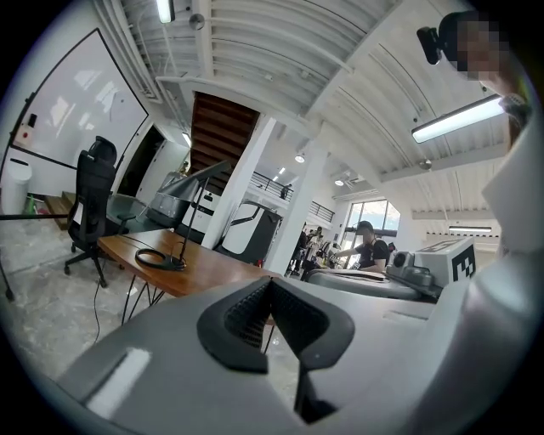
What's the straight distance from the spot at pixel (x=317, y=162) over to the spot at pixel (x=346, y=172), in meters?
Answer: 5.498 m
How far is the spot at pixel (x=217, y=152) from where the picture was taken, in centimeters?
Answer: 258.1 cm
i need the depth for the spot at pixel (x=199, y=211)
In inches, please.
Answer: 82.6 in
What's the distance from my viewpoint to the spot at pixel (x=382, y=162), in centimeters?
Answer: 183.6 cm
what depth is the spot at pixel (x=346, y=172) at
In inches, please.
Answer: 229.4 in
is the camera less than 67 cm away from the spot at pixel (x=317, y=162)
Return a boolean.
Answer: False
